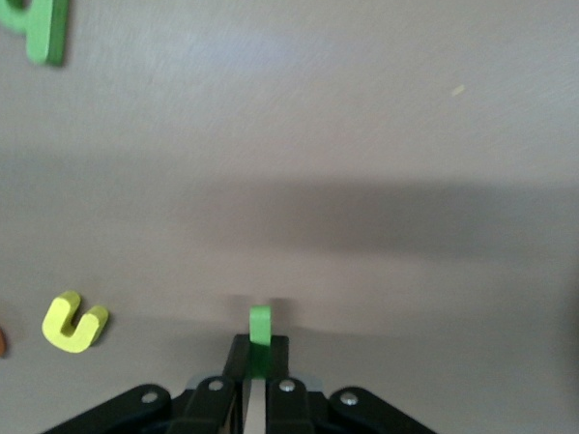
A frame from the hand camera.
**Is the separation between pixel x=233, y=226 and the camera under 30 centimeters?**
yes

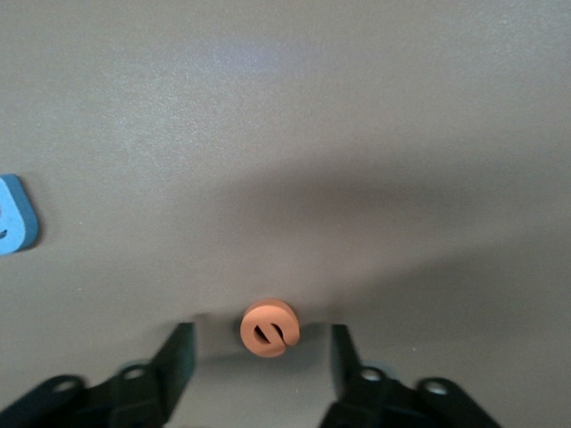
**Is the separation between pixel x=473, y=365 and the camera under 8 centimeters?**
no

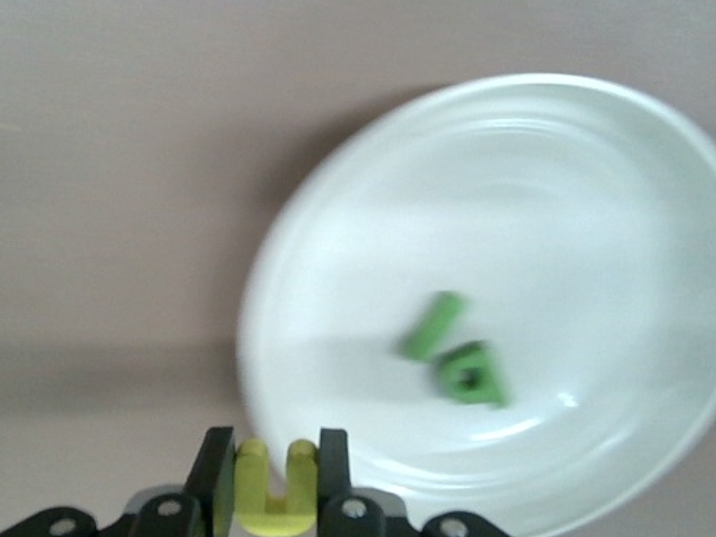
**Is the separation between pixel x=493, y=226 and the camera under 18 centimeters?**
no

